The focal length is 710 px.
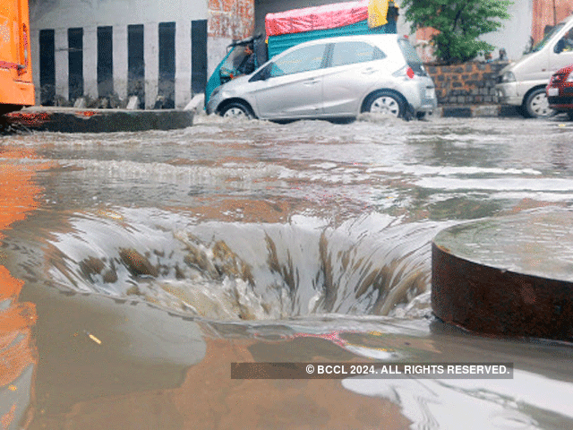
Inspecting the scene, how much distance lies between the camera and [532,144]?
6258 millimetres

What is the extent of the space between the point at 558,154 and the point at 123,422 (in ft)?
16.2

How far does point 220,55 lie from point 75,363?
1766cm

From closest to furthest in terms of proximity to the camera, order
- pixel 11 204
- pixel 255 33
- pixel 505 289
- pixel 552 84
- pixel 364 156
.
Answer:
1. pixel 505 289
2. pixel 11 204
3. pixel 364 156
4. pixel 552 84
5. pixel 255 33

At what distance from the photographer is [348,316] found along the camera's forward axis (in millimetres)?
1508

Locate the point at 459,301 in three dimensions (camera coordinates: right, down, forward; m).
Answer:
(0.34, 0.17, 1.38)

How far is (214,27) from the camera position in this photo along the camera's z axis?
1812 centimetres

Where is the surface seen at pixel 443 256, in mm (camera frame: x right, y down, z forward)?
(319, 84, 1440)

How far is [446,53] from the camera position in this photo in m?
16.9

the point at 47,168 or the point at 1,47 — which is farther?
the point at 1,47

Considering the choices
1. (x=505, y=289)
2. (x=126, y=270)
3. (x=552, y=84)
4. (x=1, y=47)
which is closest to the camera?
(x=505, y=289)

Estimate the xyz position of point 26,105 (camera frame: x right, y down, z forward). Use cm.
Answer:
(-254, -107, 692)

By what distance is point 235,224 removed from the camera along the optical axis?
245 centimetres

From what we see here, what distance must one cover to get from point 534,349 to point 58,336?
0.79 meters

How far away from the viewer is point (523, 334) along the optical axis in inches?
50.0

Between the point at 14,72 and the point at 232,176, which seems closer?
the point at 232,176

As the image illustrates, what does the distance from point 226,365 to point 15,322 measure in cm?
40

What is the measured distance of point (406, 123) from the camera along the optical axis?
33.8 ft

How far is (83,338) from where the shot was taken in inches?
44.9

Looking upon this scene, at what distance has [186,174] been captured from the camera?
3926 millimetres

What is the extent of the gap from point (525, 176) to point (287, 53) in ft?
28.4

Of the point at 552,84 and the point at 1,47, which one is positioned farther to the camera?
the point at 552,84

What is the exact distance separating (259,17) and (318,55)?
9332 mm
